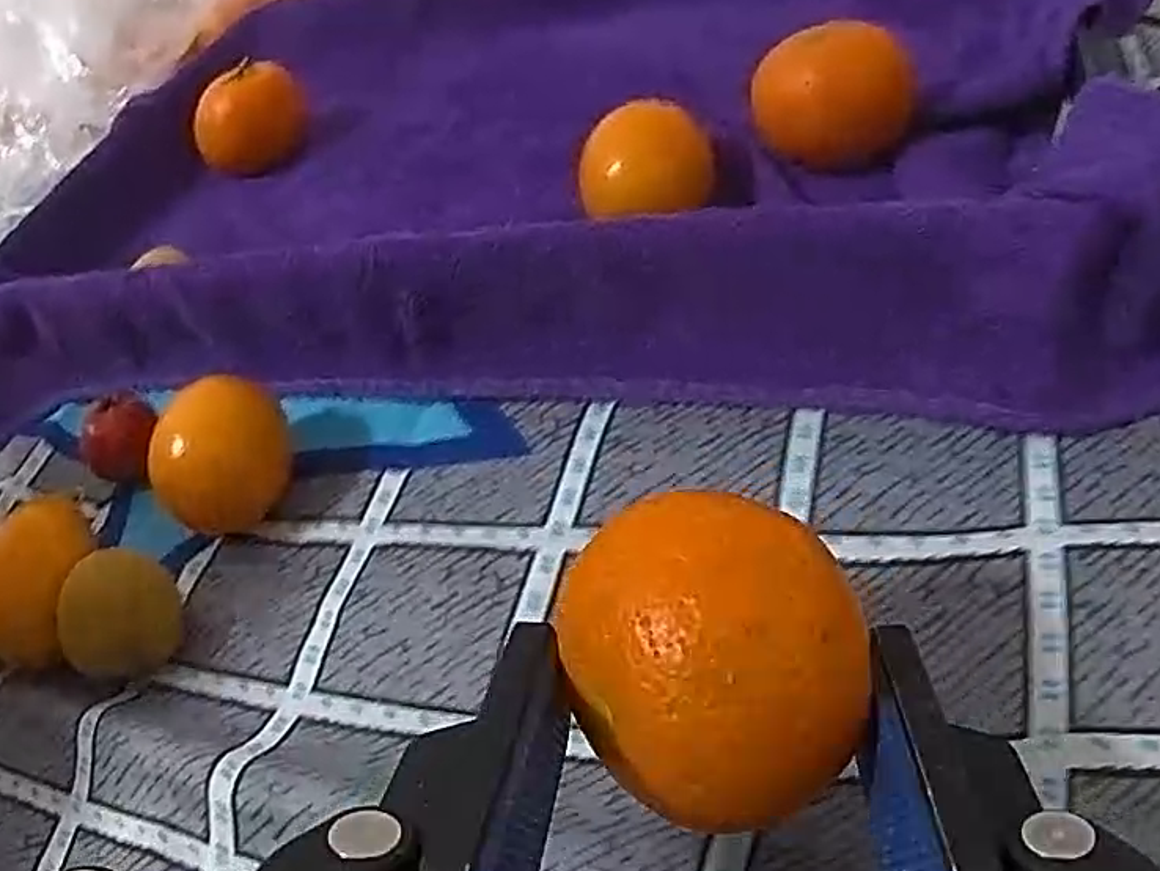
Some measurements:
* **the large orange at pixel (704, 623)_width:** 33 mm
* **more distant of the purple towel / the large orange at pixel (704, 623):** The purple towel
